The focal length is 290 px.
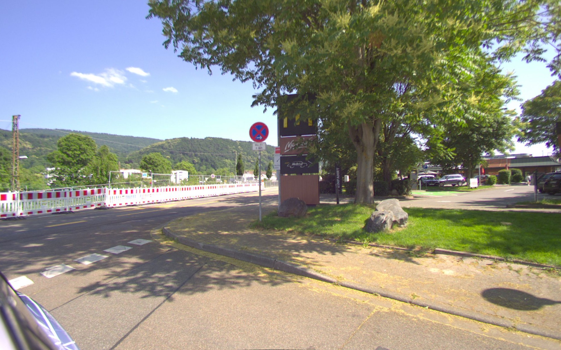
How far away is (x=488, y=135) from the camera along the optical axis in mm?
30733

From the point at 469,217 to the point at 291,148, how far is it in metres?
6.06

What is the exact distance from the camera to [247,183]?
41.1 meters

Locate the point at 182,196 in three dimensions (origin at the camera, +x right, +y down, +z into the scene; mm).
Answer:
(-7174, 1644, 22222)

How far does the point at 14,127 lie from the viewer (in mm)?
35639

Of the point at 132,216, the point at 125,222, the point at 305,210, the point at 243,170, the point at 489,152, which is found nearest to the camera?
the point at 305,210

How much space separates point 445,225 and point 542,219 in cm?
246

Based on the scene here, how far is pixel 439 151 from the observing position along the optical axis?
2197 cm

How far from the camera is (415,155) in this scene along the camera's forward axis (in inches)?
757

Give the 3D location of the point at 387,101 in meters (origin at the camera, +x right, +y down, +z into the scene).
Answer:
(2.83, -1.79, 7.41)

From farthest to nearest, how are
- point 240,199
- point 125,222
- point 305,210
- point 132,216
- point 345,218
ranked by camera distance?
point 240,199
point 132,216
point 125,222
point 305,210
point 345,218

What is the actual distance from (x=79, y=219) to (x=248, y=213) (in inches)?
252

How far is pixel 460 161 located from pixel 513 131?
24.0 ft

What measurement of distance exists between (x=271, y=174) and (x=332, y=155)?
2191 inches

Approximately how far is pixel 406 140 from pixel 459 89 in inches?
678

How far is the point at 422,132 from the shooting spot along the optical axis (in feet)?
81.7

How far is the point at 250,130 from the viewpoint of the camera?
850 centimetres

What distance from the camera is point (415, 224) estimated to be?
680 centimetres

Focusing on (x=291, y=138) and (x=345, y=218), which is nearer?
(x=345, y=218)

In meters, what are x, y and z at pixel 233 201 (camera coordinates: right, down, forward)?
(-3.03, 1.94, 20.81)

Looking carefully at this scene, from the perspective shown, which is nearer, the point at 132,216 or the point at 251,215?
the point at 251,215

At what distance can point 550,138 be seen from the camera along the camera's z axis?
49061 millimetres

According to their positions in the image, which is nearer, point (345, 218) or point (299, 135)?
point (345, 218)
